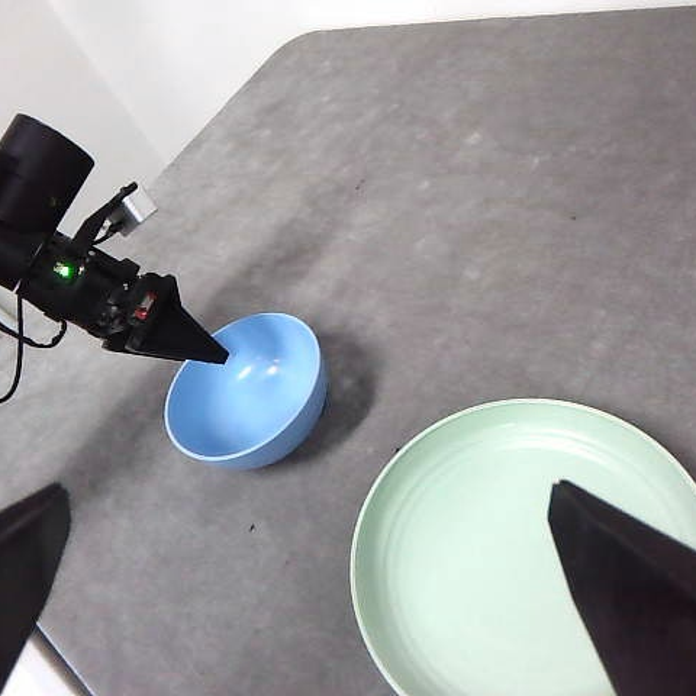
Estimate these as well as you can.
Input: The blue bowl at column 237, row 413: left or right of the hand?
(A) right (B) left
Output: B
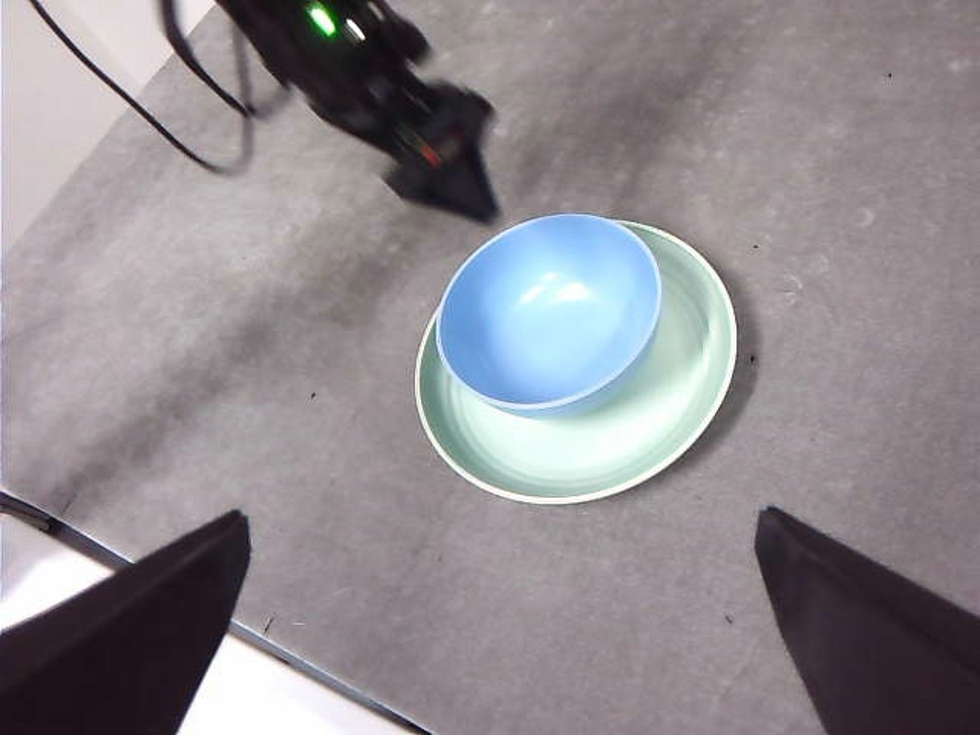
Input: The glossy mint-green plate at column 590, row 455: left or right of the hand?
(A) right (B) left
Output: A
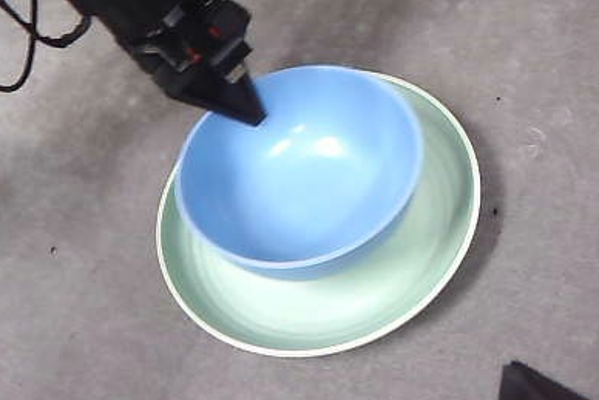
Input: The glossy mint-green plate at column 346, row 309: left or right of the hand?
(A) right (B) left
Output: A
